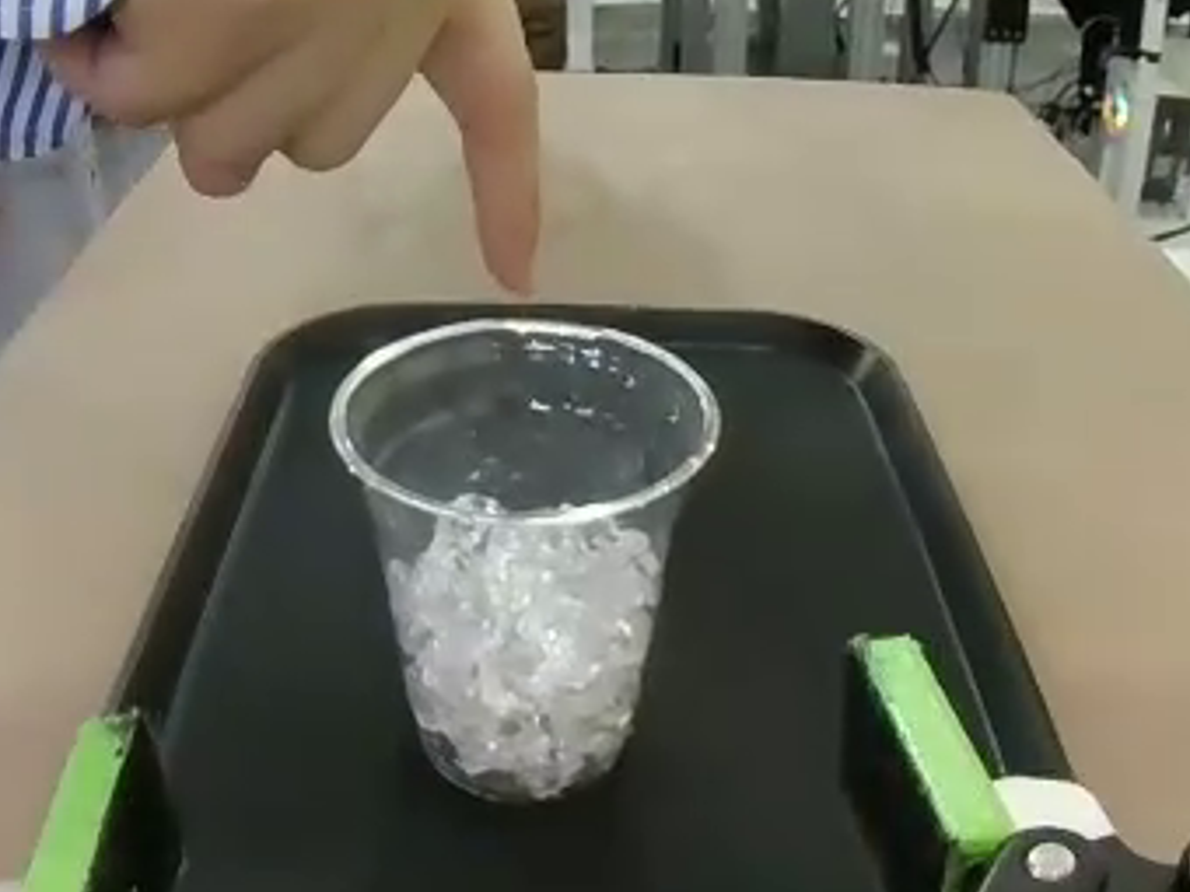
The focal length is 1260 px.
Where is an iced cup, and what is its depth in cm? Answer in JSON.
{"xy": [526, 561], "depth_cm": 28.4}
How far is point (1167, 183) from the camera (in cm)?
266.7
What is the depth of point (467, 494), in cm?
33.7
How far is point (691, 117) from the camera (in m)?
0.840
